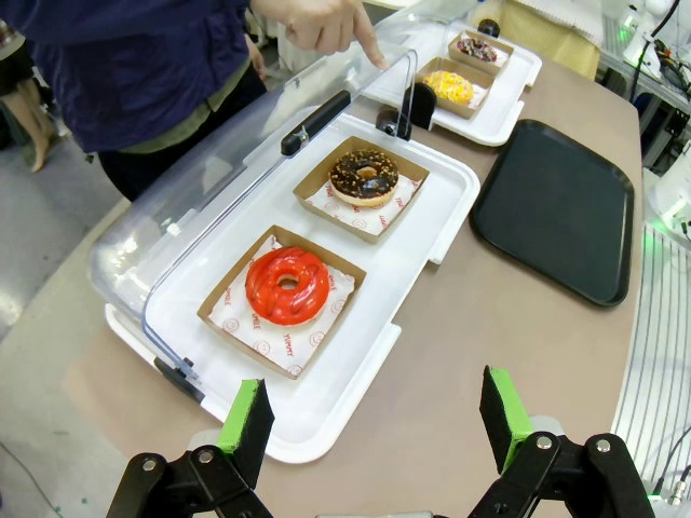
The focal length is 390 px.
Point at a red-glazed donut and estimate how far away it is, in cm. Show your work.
Pixel: (284, 307)
Edge pixels: (245, 286), (328, 286)
Span in pixels = 328 - 245 = 83 px
Real span: about 9.1 cm
Distance from the camera = focal length * real span / span in pixels = 390 * 9.1 / 83 = 42.8 cm
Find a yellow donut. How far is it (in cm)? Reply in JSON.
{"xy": [449, 86], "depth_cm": 63.0}
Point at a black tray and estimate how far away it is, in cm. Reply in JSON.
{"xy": [555, 205], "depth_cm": 55.7}
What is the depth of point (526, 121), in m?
0.656
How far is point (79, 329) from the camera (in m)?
1.254
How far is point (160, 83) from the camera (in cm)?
41.7
